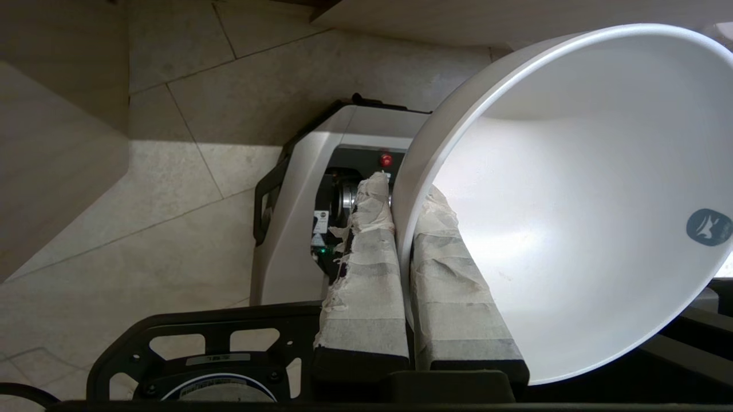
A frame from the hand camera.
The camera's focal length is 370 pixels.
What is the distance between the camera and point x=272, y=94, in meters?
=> I'd say 1.001 meters.
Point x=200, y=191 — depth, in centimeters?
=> Roughly 103.5 centimeters.
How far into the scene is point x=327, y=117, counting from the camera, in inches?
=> Close to 32.9 inches.
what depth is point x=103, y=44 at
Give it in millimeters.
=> Point x=103, y=44 sits about 694 millimeters away.
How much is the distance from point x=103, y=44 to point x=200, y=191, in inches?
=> Just about 16.9 inches.
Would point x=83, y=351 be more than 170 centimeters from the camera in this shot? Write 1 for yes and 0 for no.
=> 0
